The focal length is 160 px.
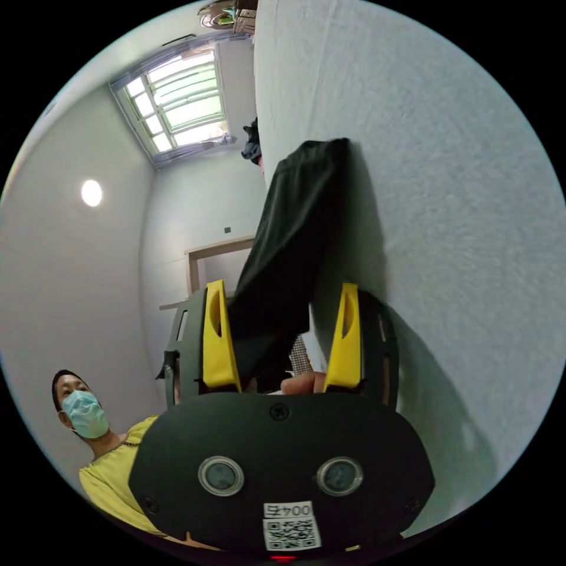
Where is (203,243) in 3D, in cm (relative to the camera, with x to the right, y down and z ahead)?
(-165.9, -89.2, 302.7)

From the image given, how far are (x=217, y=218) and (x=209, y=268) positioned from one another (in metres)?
1.074

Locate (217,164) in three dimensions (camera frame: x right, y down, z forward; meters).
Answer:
(-1.691, -3.076, 3.270)

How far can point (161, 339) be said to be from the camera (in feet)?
8.794

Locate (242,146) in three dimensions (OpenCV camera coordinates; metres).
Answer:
(-1.142, -3.730, 3.343)

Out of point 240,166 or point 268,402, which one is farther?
point 240,166

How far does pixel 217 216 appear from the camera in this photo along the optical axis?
3.119 metres

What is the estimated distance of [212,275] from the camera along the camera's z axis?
3.286 meters

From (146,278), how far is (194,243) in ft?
4.422

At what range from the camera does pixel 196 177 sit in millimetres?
3200

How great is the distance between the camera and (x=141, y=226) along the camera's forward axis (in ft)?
9.504

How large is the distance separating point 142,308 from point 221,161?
12.912 feet

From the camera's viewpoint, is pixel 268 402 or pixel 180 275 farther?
pixel 180 275

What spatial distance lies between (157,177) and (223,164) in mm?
2046

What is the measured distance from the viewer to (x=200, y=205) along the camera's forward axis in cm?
312.1

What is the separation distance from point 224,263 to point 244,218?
1032mm

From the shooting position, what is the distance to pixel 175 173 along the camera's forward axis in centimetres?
318.2

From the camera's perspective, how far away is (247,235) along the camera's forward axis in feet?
10.206

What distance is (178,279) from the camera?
9.450 ft

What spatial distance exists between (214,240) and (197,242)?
39.1cm
